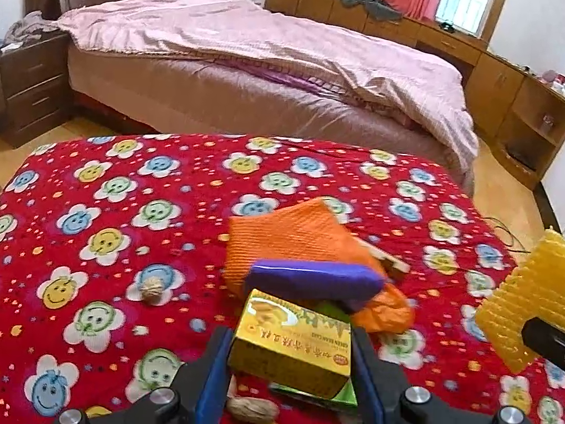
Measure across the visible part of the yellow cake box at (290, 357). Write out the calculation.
Actual size ≈ 2.8 cm
Edges: (282, 384), (307, 309)
Size in the image = √((307 − 282)² + (384 − 309)²) = 79 px
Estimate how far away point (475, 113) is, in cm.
249.4
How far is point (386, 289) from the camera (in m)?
0.223
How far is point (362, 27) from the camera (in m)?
2.573
